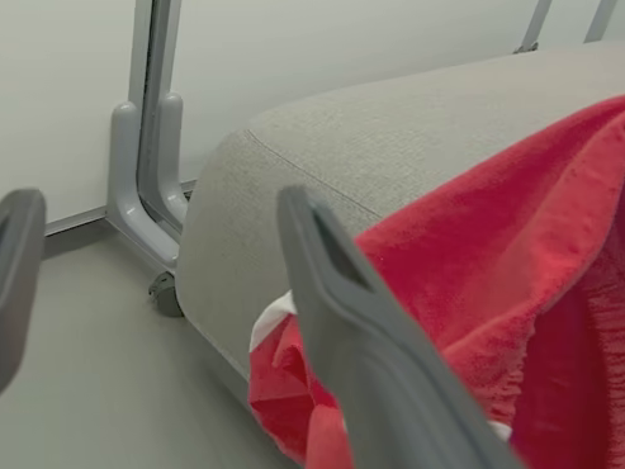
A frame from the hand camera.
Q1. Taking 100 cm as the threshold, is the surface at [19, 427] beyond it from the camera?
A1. No.

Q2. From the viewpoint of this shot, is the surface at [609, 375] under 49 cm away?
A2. Yes.

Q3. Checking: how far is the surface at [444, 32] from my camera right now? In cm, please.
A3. 128.0 cm.

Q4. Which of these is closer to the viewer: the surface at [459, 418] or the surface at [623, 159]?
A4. The surface at [459, 418].

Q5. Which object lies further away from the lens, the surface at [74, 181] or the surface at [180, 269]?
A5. The surface at [74, 181].

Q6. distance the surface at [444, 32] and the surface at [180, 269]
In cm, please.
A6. 85.9 cm.

